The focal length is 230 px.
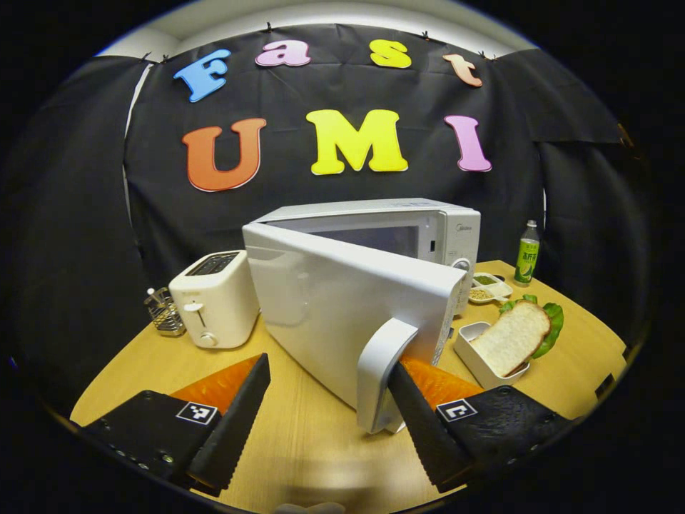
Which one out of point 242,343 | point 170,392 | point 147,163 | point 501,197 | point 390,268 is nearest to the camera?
point 390,268

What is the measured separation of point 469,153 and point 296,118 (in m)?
0.66

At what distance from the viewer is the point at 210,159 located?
23.38 inches

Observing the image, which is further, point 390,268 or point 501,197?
point 501,197

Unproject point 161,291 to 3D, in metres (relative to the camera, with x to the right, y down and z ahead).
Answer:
(-0.411, 0.088, 0.396)

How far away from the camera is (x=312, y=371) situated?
27.5cm

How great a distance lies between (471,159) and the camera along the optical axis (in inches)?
28.10

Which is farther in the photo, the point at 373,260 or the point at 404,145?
the point at 404,145

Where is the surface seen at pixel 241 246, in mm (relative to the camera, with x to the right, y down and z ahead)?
(-325, -39, 686)

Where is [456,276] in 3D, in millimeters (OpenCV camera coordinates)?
(65, 12, 118)

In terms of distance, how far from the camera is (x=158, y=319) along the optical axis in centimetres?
35.2

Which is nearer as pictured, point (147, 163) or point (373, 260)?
point (373, 260)

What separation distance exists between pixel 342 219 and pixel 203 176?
1.849 ft

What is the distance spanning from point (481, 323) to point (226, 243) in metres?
0.73

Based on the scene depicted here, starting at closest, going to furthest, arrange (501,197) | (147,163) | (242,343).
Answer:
1. (242,343)
2. (147,163)
3. (501,197)

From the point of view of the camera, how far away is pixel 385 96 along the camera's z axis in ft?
2.10

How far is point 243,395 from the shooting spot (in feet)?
0.28

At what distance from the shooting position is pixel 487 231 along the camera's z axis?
785mm

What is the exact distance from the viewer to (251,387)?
3.86 inches

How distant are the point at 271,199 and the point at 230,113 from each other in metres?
0.41

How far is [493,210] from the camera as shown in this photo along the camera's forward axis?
0.76 meters

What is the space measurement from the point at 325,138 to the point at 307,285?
0.67 m

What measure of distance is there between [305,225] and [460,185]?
26.97 inches
